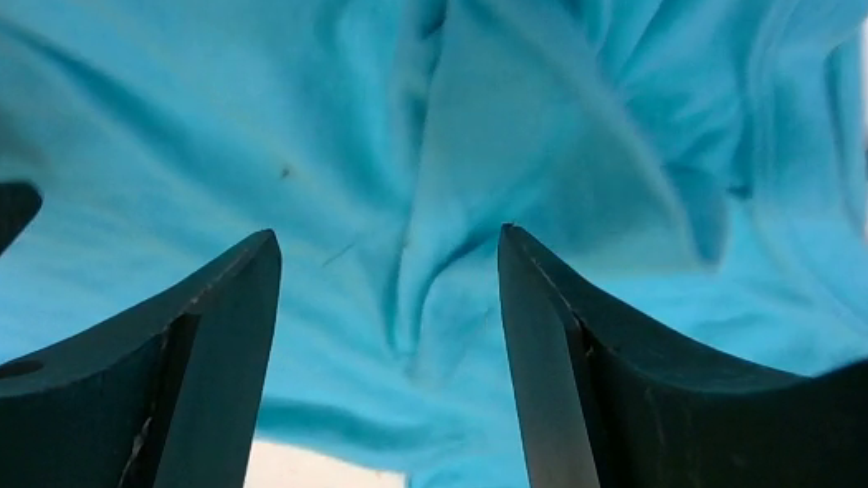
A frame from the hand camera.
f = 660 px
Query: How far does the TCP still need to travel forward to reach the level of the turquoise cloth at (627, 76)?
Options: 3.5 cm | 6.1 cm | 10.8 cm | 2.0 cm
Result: 6.1 cm
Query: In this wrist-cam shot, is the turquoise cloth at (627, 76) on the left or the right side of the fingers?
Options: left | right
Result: right
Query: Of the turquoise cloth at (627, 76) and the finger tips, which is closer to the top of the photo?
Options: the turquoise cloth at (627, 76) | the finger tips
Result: the turquoise cloth at (627, 76)
